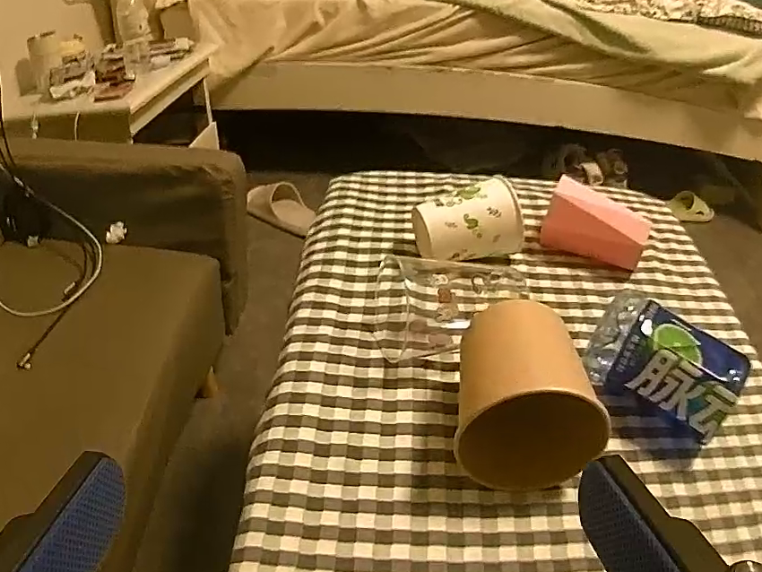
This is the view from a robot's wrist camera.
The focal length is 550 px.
Suppose the white cup at (x=478, y=219) stays put and the blue-labelled bottle at (x=642, y=352) gets nudged toward it. Seen from the camera, does the blue-labelled bottle at (x=642, y=352) slide right or left? Answer: Left
To keep a tool well away from the white cup at (x=478, y=219), on which side of the blue-labelled bottle at (x=642, y=352) should it wait, right or left in the image? Answer: Right
If you crop this photo a little at a time from the bottom edge, which of the brown paper cup at (x=532, y=425) or the white cup at (x=478, y=219) gets cut off first? Answer: The brown paper cup
